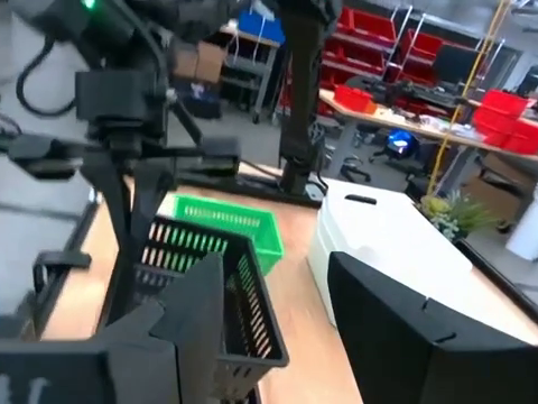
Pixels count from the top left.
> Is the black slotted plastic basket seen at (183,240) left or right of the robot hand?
Pretty sure it's left.
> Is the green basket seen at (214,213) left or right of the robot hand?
Pretty sure it's left.
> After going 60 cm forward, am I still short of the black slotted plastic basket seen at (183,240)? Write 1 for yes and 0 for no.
0
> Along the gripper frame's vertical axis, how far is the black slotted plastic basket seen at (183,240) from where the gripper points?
Move the gripper 13.1 cm down.
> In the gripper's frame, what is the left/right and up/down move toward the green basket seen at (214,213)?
Shift 5.0 cm left and 15.3 cm down.
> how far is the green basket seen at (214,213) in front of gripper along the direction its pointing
About 41.5 cm, forward only.
